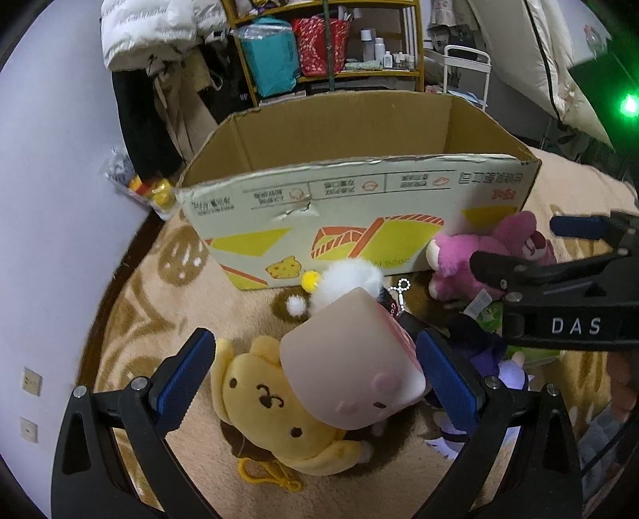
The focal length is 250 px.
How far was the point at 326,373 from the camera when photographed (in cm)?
9.4

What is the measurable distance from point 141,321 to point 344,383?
25.7cm

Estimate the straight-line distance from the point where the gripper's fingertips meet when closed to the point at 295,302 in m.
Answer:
0.074

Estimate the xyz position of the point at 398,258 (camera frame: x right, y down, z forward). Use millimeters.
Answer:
(63, -1, 182)

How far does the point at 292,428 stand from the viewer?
113mm

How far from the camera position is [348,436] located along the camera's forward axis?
13.9cm

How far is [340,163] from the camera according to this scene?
0.378 ft

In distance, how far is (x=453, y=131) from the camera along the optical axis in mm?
219

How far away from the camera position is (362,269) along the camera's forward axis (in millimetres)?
157

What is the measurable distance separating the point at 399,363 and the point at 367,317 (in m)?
0.023

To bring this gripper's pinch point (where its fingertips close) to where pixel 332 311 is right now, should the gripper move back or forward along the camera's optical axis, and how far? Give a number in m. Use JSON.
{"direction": "back", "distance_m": 0.026}

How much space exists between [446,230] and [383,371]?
0.116 meters

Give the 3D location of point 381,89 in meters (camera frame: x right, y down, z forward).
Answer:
(0.273, -0.717, 0.827)

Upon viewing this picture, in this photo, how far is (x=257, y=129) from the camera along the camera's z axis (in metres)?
0.228

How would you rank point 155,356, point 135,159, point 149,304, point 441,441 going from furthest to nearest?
point 135,159
point 149,304
point 155,356
point 441,441

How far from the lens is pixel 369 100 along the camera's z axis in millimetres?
207

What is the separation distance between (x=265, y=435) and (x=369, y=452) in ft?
0.248

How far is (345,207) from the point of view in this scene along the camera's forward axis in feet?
0.458

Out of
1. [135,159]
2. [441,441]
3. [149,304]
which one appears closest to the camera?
[441,441]

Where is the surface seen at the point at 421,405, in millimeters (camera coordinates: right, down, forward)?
(76, 104, 143)

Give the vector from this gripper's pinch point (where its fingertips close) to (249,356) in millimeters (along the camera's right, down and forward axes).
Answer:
(-41, 25, 11)

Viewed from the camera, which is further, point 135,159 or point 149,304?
point 135,159

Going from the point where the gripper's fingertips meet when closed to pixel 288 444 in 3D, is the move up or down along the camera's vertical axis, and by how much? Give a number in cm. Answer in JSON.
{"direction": "down", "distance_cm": 7.0}

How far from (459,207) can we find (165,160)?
0.962 meters

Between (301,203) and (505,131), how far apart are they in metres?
0.177

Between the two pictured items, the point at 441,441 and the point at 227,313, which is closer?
the point at 441,441

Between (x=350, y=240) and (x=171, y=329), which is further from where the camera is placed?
(x=171, y=329)
